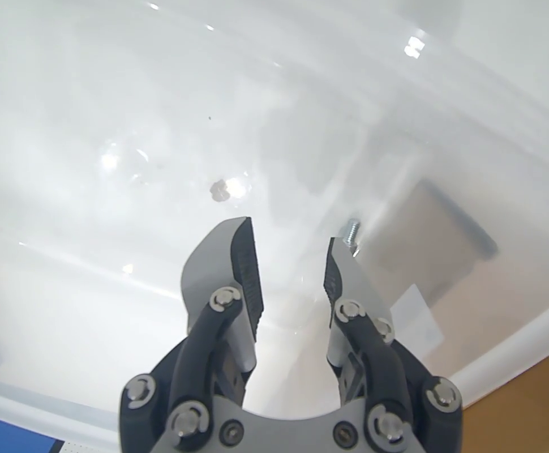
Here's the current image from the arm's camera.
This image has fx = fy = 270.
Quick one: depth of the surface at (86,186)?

Roughly 15.8 cm

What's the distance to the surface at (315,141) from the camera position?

Roughly 13.9 cm

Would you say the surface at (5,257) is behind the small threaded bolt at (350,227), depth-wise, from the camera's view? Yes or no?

Yes

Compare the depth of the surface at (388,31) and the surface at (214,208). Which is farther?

The surface at (214,208)

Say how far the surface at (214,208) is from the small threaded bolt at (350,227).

Roughly 8.1 cm

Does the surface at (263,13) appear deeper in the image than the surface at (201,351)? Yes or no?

Yes

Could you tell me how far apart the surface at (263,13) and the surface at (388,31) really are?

Roughly 5.3 cm

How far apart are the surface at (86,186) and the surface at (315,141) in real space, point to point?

Roughly 13.4 cm

